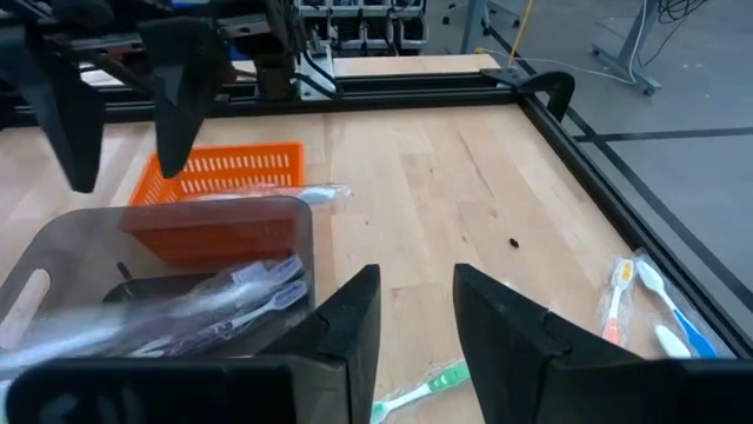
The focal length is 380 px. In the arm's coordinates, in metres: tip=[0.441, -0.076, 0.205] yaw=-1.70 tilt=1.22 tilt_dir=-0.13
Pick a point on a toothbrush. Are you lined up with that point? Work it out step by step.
Toothbrush: pixel (455, 375)
Going straight down, the gripper lands: below the picture
Offset right in the picture ≈ 0.049 m
Offset up in the picture ≈ 0.064 m
Picture right, in the arm's axes = (cos(yaw), sin(yaw)) = (cos(-1.70), sin(-1.70)) = (-0.129, -0.992)
Picture up, in the arm's axes = (-sin(yaw), cos(yaw)) = (0.992, -0.129)
Move = offset right × picture right + offset up × picture up = 0.049 × (-0.129, -0.992) + 0.064 × (0.992, -0.129) = (0.057, -0.057) m
New position = tip + move = (0.441, -0.076) + (0.057, -0.057) = (0.498, -0.133) m
Distance to move = √(0.057² + (-0.057)²) = 0.081 m
Lined up (within 0.02 m)? 0.081 ≥ 0.02, so no
